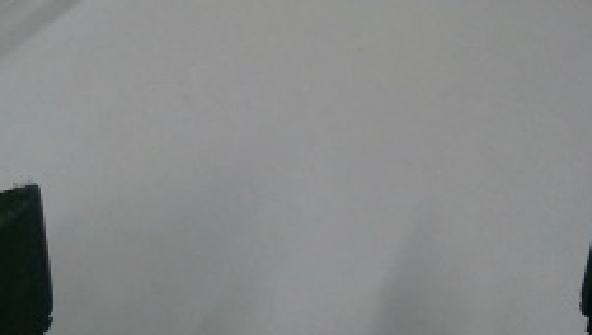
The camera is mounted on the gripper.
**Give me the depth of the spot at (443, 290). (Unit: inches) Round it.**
around 6 inches

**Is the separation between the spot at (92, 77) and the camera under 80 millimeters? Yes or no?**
no

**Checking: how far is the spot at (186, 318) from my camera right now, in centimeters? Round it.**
around 14 centimeters

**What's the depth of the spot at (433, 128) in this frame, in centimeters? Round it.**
around 20 centimeters

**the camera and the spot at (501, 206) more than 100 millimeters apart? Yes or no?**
yes

